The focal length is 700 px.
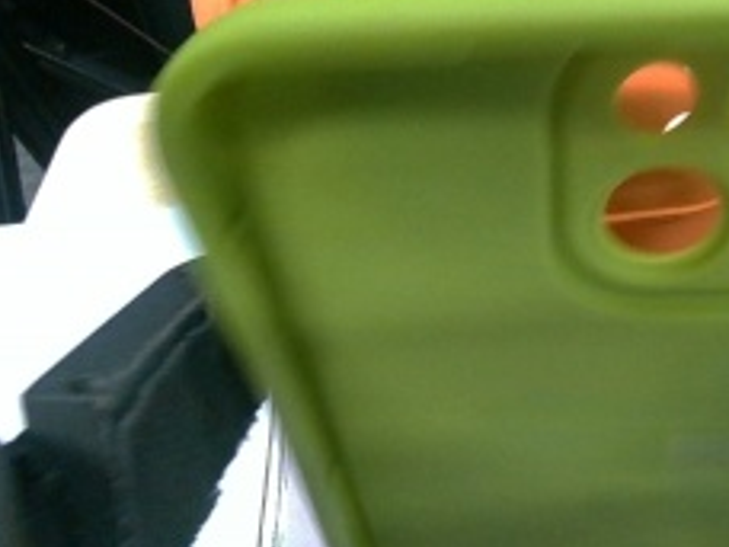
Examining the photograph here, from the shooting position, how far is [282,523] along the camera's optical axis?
193mm

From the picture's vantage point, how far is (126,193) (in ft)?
1.045

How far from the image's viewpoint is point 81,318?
25.3 cm

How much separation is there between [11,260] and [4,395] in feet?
0.186

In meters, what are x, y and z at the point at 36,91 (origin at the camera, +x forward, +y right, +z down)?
(1.146, -0.490, -0.280)

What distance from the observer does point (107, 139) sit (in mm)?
345

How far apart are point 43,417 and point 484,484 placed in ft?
0.172

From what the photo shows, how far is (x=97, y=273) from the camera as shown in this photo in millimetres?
264

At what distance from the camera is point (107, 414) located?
68 millimetres

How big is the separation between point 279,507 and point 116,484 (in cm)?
13.4

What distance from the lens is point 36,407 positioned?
7.0cm

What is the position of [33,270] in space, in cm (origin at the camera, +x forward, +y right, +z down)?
(27.0, -11.5, -0.2)

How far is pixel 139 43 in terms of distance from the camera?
3.932ft

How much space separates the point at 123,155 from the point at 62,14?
91.9 cm

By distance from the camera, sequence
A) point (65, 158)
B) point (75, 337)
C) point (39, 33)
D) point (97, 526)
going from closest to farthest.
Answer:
1. point (97, 526)
2. point (75, 337)
3. point (65, 158)
4. point (39, 33)

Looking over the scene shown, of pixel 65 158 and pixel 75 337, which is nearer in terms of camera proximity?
pixel 75 337

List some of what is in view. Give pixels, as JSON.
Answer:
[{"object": "green phone case", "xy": [484, 385]}]

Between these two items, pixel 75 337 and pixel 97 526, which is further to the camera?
pixel 75 337
